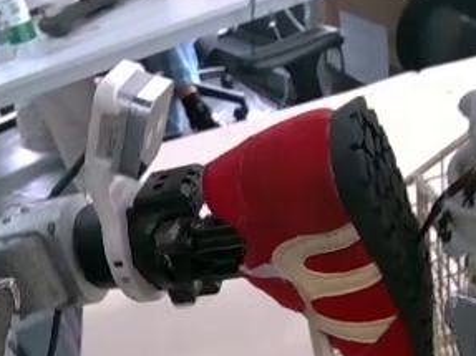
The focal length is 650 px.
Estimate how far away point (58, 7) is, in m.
1.269
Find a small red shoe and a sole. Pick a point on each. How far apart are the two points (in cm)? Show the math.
Small red shoe: pixel (314, 197), depth ≈ 23.4 cm
Sole: pixel (374, 194), depth ≈ 22.9 cm
Offset across the image ≈ 2.0 cm
Depth offset = 23.4 − 22.9 = 0.5 cm
Distance = √(offset across the image² + depth offset²) = √(2.0² + 0.5²) = 2.1 cm
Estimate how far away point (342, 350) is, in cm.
28.0
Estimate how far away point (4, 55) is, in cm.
115.5
